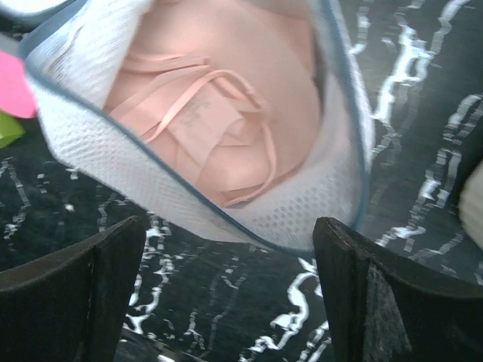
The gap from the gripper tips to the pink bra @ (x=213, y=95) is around 12.0 cm.
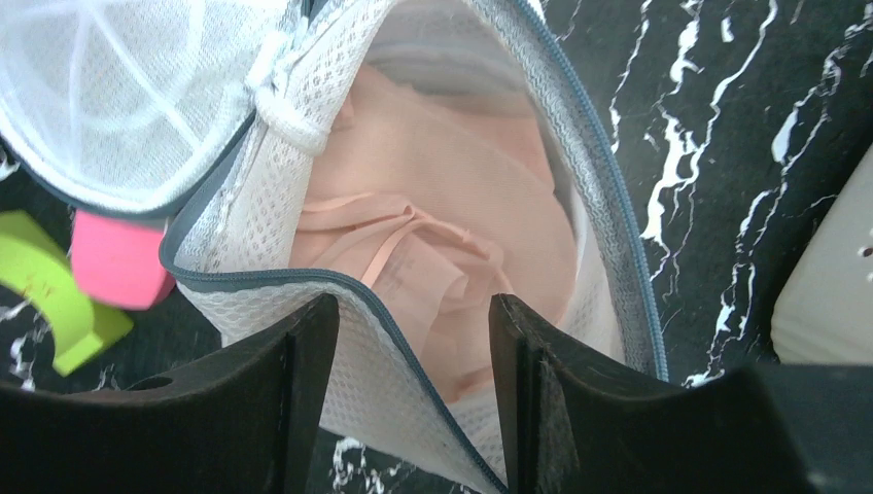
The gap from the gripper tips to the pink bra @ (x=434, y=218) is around 7.6 cm.
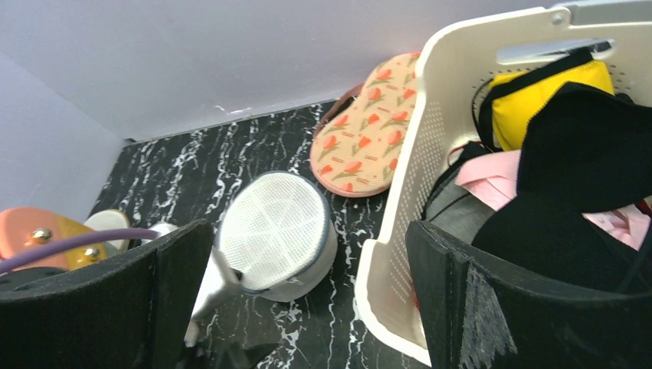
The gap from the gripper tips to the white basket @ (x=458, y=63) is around 35.7 cm.
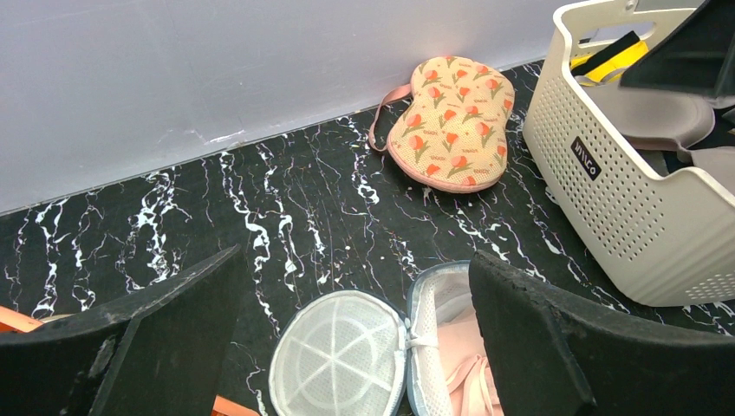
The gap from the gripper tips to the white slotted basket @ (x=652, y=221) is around 36.8 cm.
